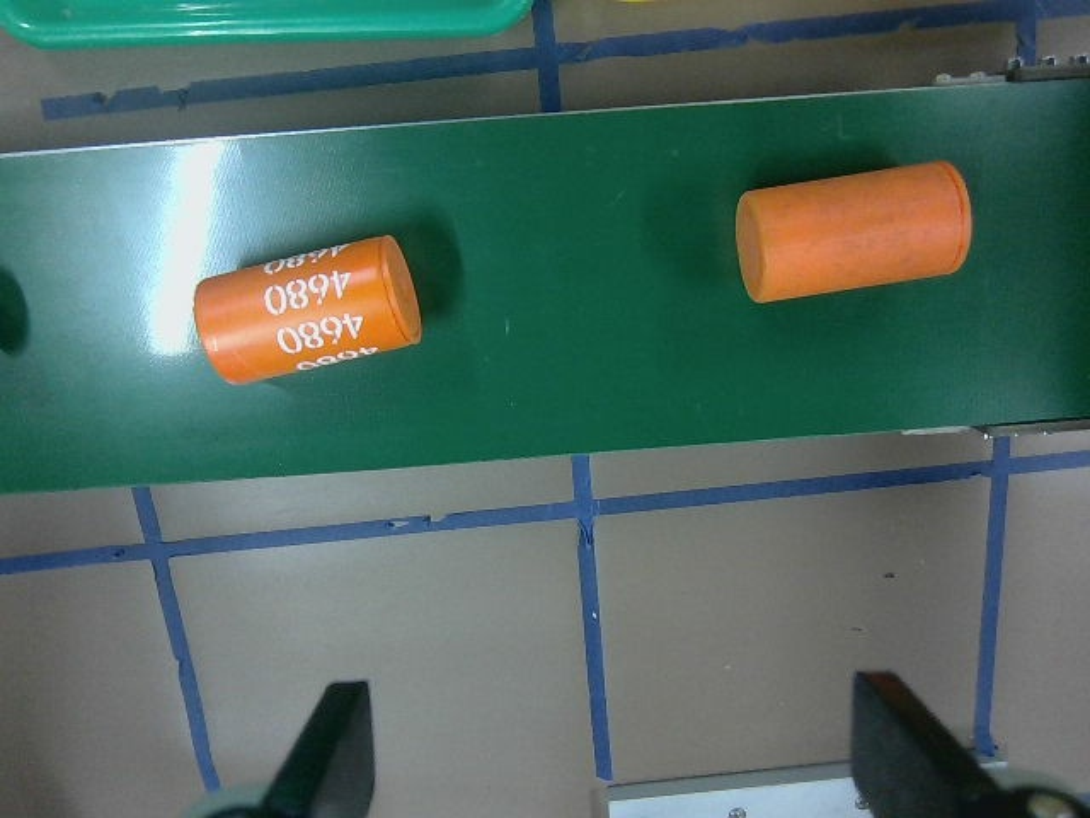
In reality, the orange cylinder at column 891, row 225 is 4.5 centimetres wide.
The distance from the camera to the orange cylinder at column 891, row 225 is 31.2 centimetres.
